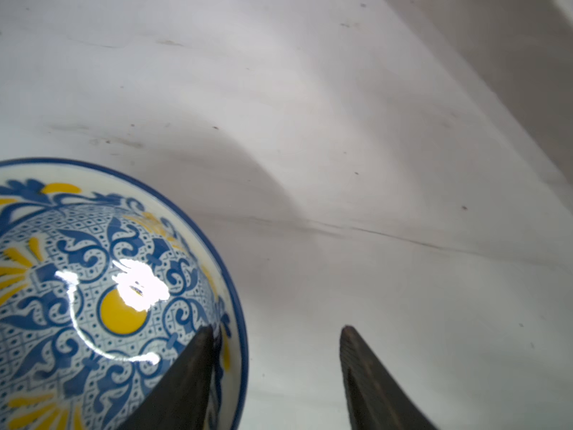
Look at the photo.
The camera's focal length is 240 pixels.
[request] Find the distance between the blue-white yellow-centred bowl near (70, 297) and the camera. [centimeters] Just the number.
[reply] 10.9
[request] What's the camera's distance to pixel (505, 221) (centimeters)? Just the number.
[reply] 15.6
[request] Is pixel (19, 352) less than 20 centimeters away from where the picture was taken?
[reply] yes
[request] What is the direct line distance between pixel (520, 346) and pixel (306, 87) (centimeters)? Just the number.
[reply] 20.3
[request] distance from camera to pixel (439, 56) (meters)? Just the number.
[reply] 0.139
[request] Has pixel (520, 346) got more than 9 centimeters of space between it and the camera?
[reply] yes
